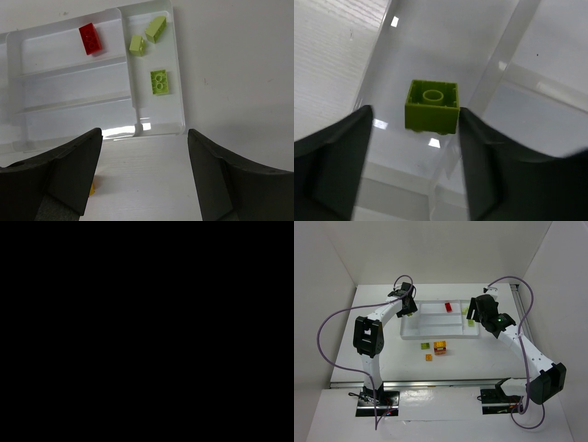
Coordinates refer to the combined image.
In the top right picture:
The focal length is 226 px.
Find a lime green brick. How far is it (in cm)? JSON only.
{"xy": [432, 108], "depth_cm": 13.4}
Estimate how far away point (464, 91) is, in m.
0.226
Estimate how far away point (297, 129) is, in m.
0.232
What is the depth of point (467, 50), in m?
0.213
